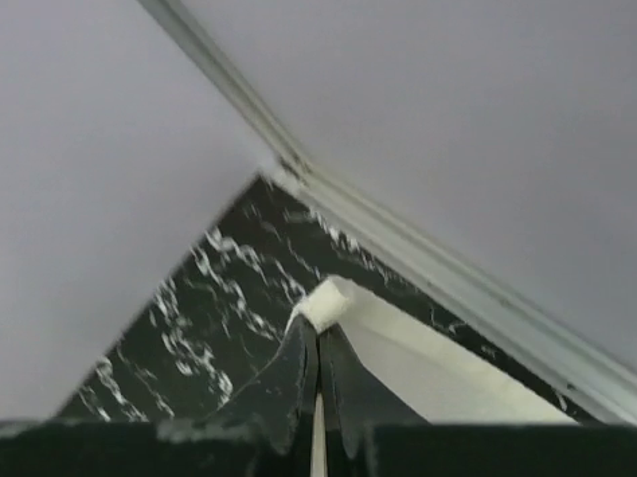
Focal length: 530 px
Can you see whether the surface at x=136, y=339 or the surface at x=624, y=200 is farther from the camera?
Answer:
Looks like the surface at x=136, y=339.
So how far away from us is the surface at x=514, y=203 in this picture?
Answer:
About 42.3 cm.
If I'm looking through this camera, how far away is the surface at x=178, y=301?
Answer:
76.6 cm from the camera.
distance the surface at x=260, y=272 and the surface at x=136, y=339
Answer:
Around 22.1 cm.
Checking: how far is the surface at x=61, y=211 from my camera right now?
Answer:
Estimated at 63.6 cm.
